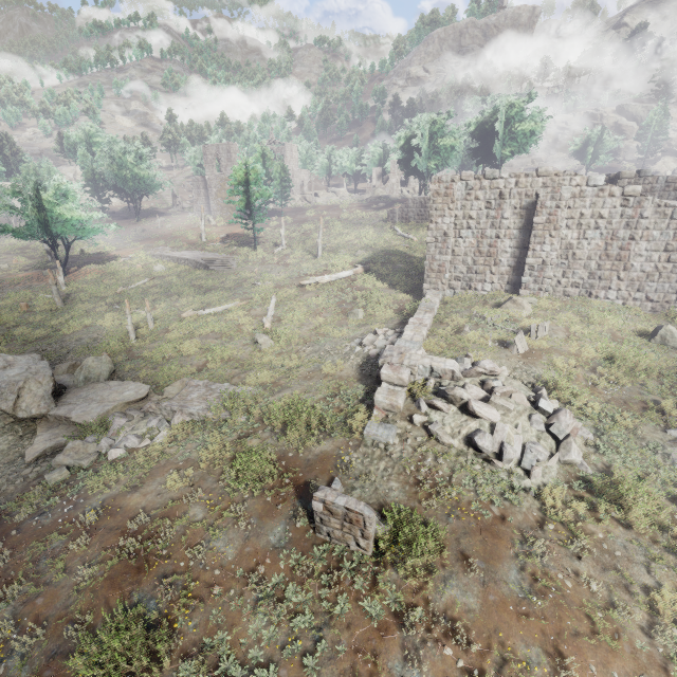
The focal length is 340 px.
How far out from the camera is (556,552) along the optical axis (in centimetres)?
719

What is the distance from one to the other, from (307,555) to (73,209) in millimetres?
41095

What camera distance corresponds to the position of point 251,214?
3678cm

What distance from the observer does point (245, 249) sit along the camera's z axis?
1506 inches

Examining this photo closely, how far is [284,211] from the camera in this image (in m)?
57.1

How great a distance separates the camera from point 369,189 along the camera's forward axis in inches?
2709

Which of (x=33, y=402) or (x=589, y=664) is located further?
(x=33, y=402)

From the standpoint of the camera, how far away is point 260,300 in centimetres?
2178

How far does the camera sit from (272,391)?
12.6m

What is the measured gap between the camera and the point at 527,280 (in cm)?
1759

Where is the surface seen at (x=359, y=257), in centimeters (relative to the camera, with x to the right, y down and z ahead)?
(167, -656, 2744)

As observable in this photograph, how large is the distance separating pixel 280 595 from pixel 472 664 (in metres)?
3.56

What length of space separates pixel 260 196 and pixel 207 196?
101ft

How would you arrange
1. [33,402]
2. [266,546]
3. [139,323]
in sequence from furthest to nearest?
[139,323], [33,402], [266,546]

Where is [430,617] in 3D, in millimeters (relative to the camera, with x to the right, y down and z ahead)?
(1699, 5175, 6285)

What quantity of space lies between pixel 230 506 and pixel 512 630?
6.20m

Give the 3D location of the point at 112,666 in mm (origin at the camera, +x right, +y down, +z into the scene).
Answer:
(-3743, 5443, 5609)

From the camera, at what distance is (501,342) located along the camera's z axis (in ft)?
44.9

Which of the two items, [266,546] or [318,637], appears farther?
[266,546]

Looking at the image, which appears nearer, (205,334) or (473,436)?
(473,436)

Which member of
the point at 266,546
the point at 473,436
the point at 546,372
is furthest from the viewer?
the point at 546,372

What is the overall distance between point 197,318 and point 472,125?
139 feet

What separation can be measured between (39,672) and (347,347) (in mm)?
12035
